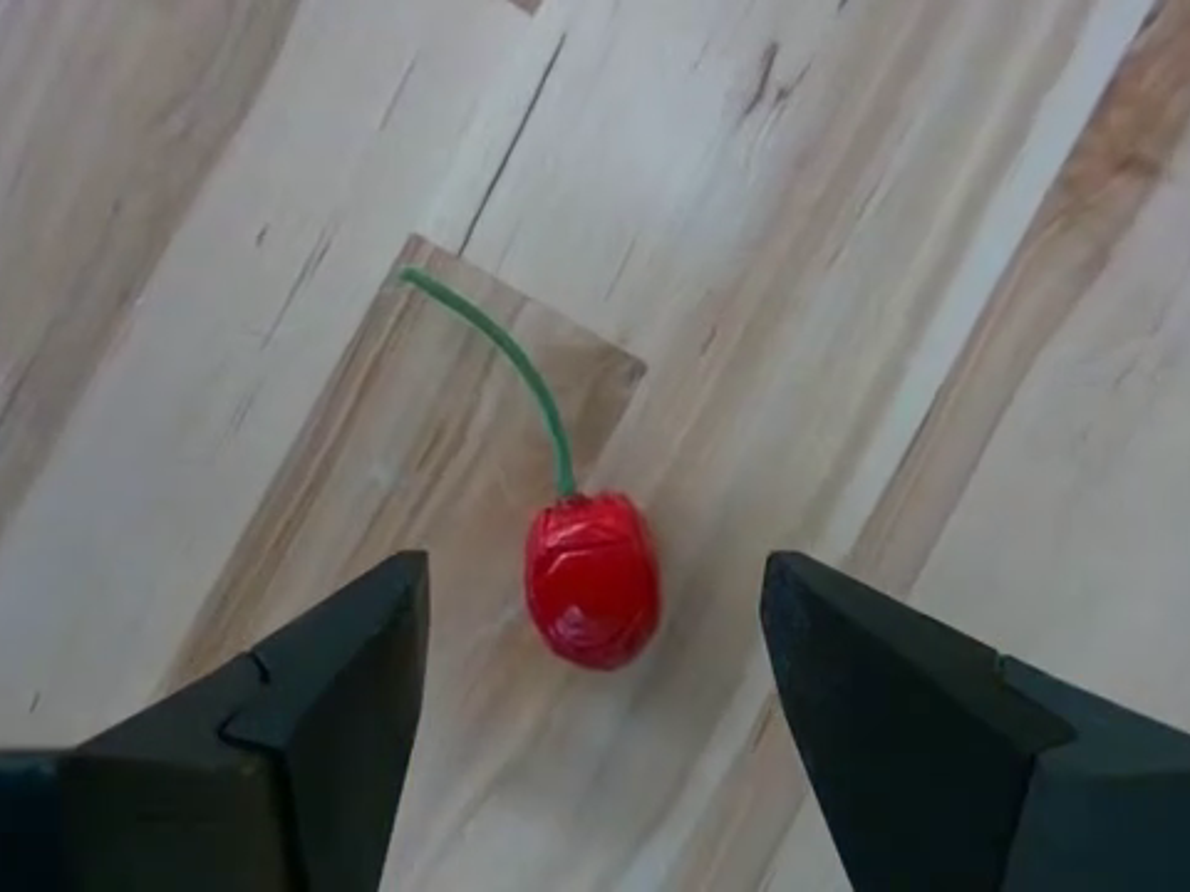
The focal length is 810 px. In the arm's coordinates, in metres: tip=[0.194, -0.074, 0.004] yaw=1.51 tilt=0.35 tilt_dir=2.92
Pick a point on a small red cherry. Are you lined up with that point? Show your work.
Small red cherry: pixel (591, 571)
Where the gripper would land: (603, 582)
Error right in the image ≈ -0.002 m
Error up in the image ≈ 0.002 m
Image right, in the arm's axes = (cos(yaw), sin(yaw)) = (cos(1.51), sin(1.51)) = (0.061, 0.998)
Image up, in the arm's axes = (-sin(yaw), cos(yaw)) = (-0.998, 0.061)
Move = error right × image right + error up × image up = -0.002 × (0.061, 0.998) + 0.002 × (-0.998, 0.061) = (-0.002, -0.002) m
Target = tip + move = (0.194, -0.074) + (-0.002, -0.002) = (0.192, -0.076) m
Distance to move = √((-0.002)² + (-0.002)²) = 0.003 m
Lined up (within 0.02 m)? 0.003 < 0.02, so yes
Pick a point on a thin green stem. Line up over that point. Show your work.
Thin green stem: pixel (415, 276)
Where the gripper would land: (603, 582)
Error right in the image ≈ -0.029 m
Error up in the image ≈ 0.047 m
Image right, in the arm's axes = (cos(yaw), sin(yaw)) = (cos(1.51), sin(1.51)) = (0.061, 0.998)
Image up, in the arm's axes = (-sin(yaw), cos(yaw)) = (-0.998, 0.061)
Move = error right × image right + error up × image up = -0.029 × (0.061, 0.998) + 0.047 × (-0.998, 0.061) = (-0.049, -0.026) m
Target = tip + move = (0.194, -0.074) + (-0.049, -0.026) = (0.145, -0.100) m
Distance to move = √((-0.049)² + (-0.026)²) = 0.055 m
Lined up before moving (within 0.02 m)? 0.055 ≥ 0.02, so no
